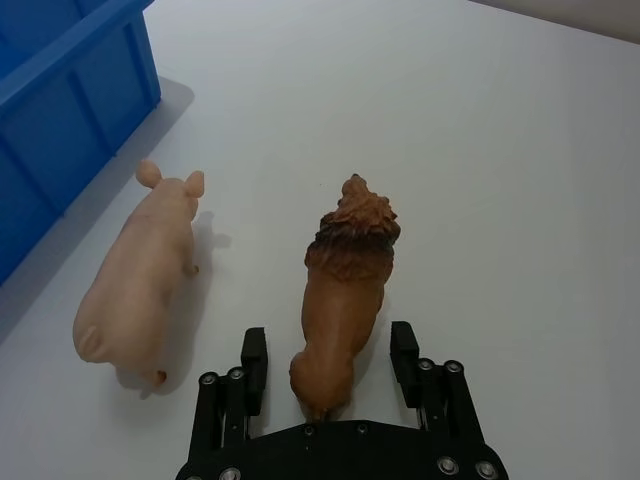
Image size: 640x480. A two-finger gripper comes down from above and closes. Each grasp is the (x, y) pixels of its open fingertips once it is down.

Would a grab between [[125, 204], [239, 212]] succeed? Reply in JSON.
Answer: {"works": true}

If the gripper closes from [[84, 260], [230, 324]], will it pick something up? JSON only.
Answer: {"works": true}

